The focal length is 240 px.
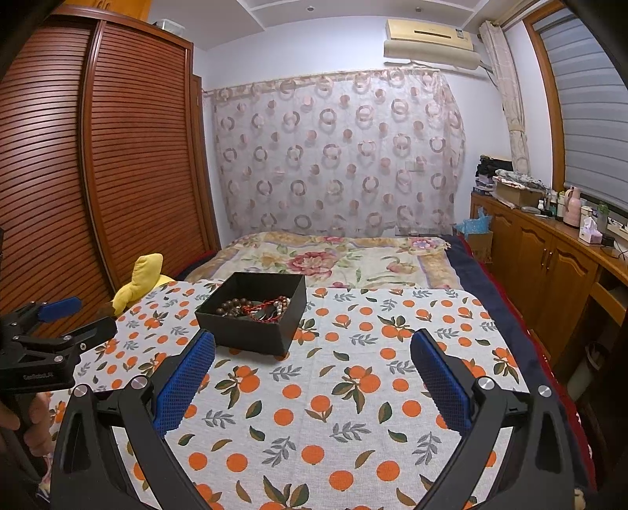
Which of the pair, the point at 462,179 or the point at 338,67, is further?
the point at 462,179

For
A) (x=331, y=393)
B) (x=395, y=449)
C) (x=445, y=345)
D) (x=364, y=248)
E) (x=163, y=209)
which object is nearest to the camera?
(x=395, y=449)

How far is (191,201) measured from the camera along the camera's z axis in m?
1.231

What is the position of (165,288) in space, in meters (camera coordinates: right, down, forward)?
(-0.345, 0.056, 0.490)

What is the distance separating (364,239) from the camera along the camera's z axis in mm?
1484

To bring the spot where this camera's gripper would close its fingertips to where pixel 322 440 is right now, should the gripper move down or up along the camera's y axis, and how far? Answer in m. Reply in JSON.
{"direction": "down", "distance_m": 0.132}

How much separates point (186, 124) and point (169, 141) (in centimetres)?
18.7

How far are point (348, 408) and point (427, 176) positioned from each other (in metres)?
2.114

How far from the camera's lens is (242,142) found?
6.602ft

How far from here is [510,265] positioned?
1.254 meters

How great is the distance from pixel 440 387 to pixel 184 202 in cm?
138.9

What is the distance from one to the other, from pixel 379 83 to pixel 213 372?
2.285 meters

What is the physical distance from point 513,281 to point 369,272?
110.8 cm

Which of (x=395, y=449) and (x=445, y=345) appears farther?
(x=445, y=345)

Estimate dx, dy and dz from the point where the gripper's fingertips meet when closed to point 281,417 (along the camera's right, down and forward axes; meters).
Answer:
(-0.033, 0.122, 0.085)

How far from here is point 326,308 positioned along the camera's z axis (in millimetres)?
393

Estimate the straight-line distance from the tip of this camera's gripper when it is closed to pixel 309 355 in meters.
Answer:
0.188

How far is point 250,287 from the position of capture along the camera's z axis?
41.1cm

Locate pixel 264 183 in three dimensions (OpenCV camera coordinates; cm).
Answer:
(-44.8, -76.8, 215.3)

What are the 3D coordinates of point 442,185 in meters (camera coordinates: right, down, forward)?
(1.154, -0.706, 1.845)

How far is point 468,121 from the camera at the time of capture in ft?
5.146

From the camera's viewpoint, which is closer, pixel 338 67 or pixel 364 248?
pixel 364 248

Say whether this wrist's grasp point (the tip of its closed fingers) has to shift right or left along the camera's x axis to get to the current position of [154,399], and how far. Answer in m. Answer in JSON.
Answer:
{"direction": "left", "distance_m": 0.053}

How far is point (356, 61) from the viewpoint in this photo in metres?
1.557

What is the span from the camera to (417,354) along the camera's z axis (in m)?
0.099

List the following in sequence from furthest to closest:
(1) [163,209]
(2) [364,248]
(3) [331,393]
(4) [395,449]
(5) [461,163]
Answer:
(5) [461,163], (2) [364,248], (1) [163,209], (3) [331,393], (4) [395,449]

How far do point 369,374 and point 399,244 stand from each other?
121.4cm
